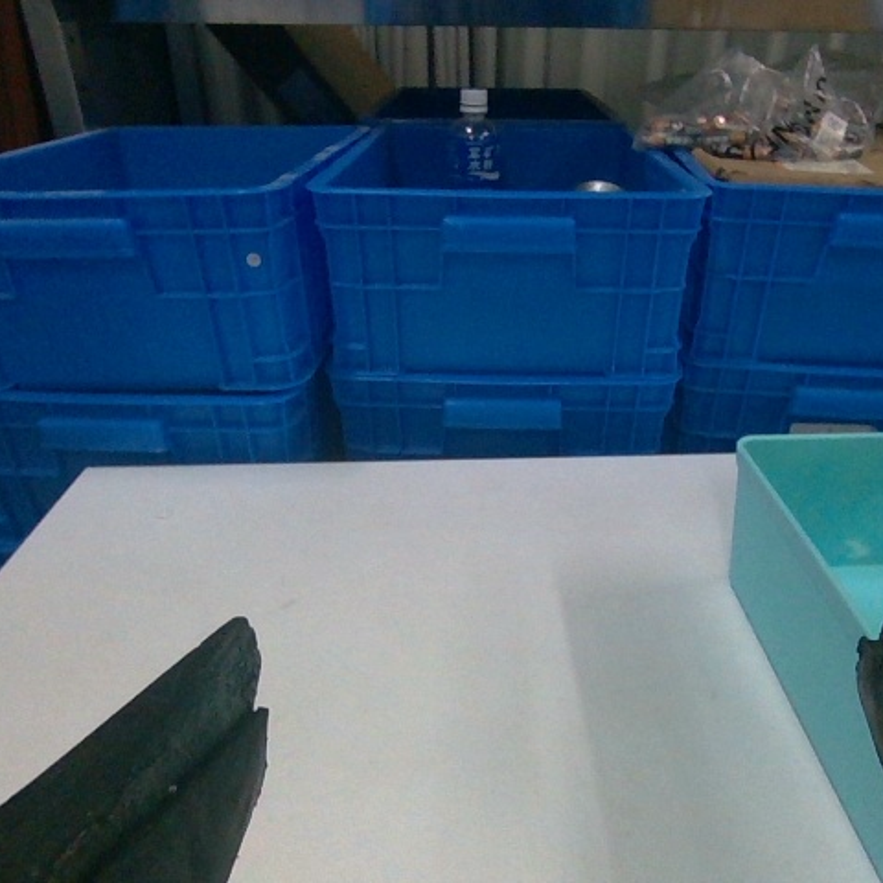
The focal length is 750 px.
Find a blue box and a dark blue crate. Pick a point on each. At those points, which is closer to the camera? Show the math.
Blue box: at (534, 276), depth ≈ 60.7 cm
Dark blue crate: at (400, 418), depth ≈ 67.5 cm
Compare the depths: 60.7 < 67.5
Closer: blue box
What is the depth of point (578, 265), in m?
0.602
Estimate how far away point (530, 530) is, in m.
0.546
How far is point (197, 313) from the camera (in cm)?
57.3
